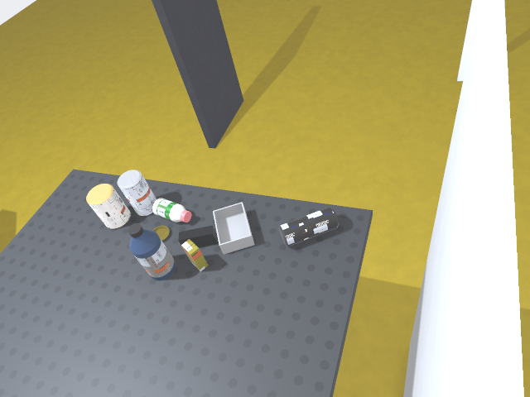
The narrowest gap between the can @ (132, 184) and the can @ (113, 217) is 1.6 cm.
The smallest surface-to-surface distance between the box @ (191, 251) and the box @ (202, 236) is 2.6 cm.
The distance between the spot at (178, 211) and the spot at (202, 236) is 11.7 cm.
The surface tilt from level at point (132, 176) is 0°.
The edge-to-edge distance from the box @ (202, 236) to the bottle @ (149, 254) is 3.3 cm.
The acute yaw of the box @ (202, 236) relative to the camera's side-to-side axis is 6°.
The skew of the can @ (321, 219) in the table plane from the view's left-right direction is 18°.
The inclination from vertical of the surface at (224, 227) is 89°.
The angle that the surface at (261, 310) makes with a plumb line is 90°.
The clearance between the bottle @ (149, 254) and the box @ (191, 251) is 3.9 cm.
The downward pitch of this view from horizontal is 47°.
